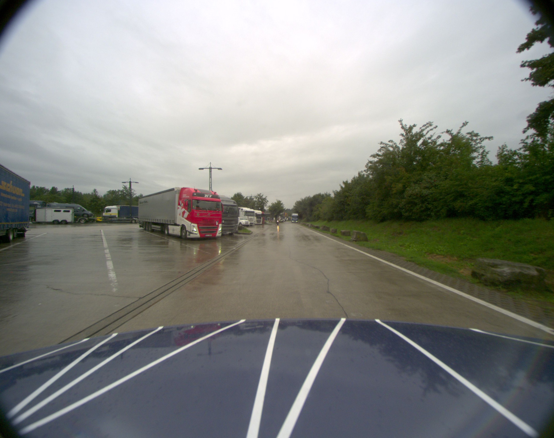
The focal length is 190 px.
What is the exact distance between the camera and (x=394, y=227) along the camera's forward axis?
1435 centimetres

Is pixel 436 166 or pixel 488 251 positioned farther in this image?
pixel 436 166

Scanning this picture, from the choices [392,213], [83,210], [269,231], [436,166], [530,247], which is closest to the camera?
[530,247]

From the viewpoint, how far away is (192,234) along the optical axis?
13327 mm

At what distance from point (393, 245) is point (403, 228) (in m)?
2.98

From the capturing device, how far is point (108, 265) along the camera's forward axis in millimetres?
7054

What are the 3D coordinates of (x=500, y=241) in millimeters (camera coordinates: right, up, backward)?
(7915, -728, -6910)

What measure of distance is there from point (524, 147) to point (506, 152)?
1517 mm

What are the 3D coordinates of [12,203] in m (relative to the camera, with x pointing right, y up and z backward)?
(-14.64, 0.96, -10.72)

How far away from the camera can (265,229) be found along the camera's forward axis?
29850mm

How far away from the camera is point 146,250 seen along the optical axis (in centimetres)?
1024

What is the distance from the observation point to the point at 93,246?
10964mm

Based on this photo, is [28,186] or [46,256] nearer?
[46,256]

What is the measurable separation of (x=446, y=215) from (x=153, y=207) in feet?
76.9

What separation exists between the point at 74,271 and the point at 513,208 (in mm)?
15809

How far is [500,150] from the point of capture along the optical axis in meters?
9.24

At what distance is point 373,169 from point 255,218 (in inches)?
1201

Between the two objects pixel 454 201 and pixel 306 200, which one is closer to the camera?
pixel 454 201

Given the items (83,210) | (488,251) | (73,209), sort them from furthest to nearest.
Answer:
(83,210) → (73,209) → (488,251)

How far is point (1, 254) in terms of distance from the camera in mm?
8448

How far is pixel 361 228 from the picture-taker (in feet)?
62.6

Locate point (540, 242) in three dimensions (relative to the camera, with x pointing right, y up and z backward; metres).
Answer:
(7.99, -0.66, -5.93)

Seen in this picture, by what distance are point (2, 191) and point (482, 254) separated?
69.1 feet
